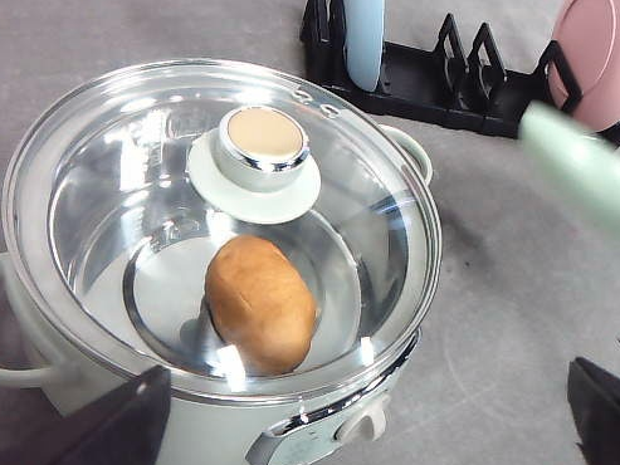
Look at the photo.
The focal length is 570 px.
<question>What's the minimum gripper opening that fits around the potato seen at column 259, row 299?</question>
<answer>Around 8.3 cm</answer>
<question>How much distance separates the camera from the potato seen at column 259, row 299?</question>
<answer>Around 33.9 cm</answer>
